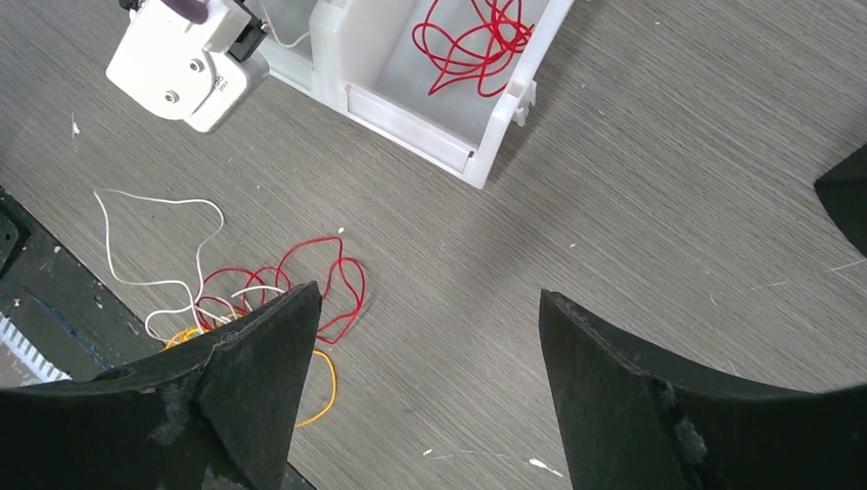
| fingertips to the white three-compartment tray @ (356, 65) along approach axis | 189 millimeters |
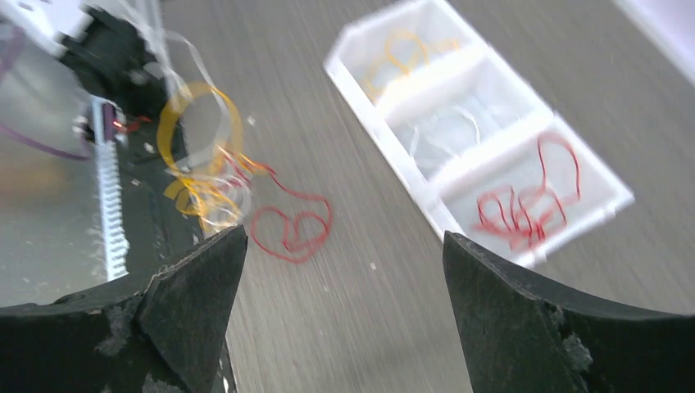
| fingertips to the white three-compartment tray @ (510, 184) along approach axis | 219 millimeters |
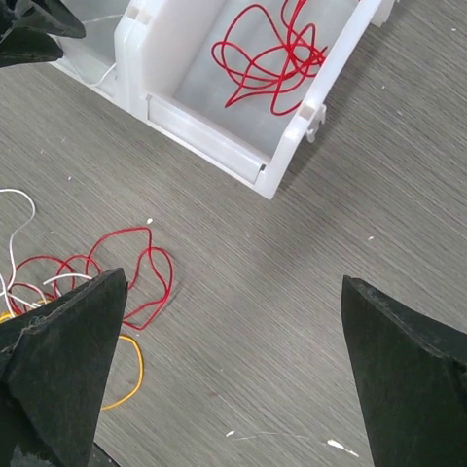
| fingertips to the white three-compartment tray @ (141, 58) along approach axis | 163 millimeters |
